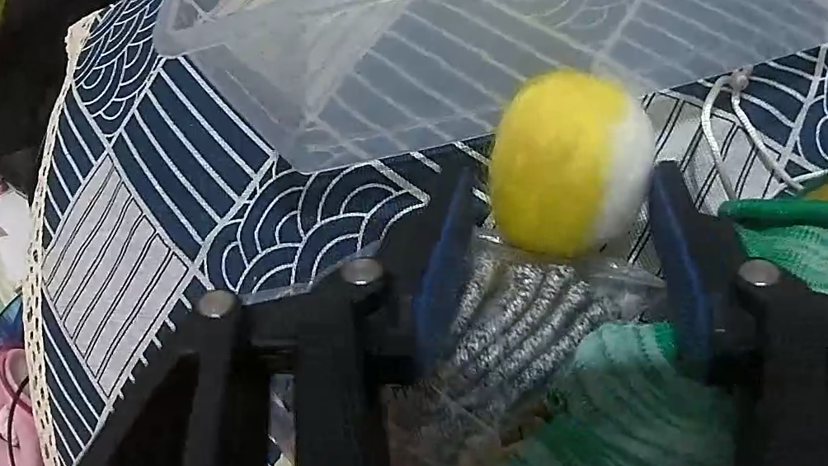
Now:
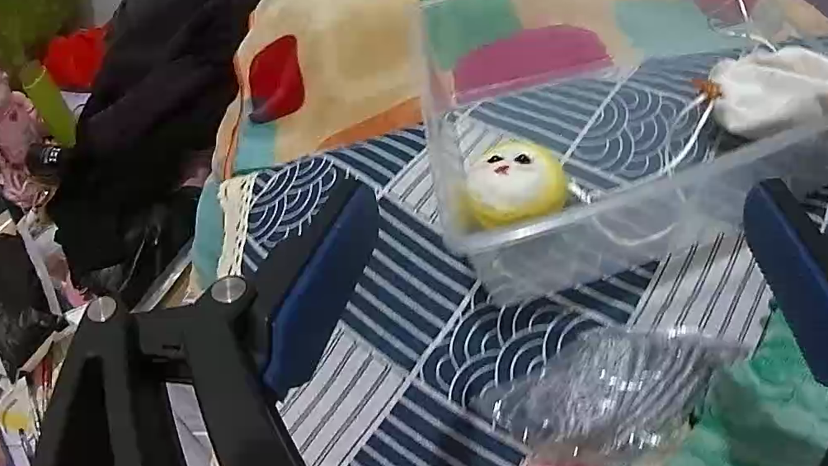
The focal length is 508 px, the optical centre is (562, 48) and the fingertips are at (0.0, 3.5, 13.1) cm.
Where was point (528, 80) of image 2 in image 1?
out of view
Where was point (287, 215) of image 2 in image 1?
[107, 51]
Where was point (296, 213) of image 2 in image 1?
[116, 47]
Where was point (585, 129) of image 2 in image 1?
out of view
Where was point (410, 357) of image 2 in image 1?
[195, 239]
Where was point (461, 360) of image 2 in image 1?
[251, 251]
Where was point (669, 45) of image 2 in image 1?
out of view
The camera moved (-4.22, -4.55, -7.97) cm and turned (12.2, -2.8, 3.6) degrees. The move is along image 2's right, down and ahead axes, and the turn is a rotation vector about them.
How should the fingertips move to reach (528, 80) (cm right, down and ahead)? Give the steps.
Same point in image 1: out of view, so can't triangulate
Estimated depth ≈ 32.7 cm
Right of the camera = (x − centre x) × depth / focal length = (528 − 562) × 32.7 / 508 = -2.2 cm
Down from the camera = (y − centre y) × depth / focal length = (80 − 48) × 32.7 / 508 = 2.1 cm
Offset = (right, down, depth) − fingertips = (-2.2, 2.1, 32.7) − (0.0, 3.5, 13.1) = (-2.2, -1.4, 19.6) cm
Between the fingers? no
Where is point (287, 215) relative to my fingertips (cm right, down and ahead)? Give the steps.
Same point in image 1: (107, 51)
Lens distortion: too large to triangulate
Estimated depth ≈ 24.9 cm
Right of the camera ≈ -15.8 cm
Down from the camera ≈ 9.6 cm
Offset = (right, down, depth) − fingertips = (-15.8, 9.6, 24.9) − (0.0, 3.5, 13.1) = (-15.8, 6.1, 11.8) cm
Between the fingers? no
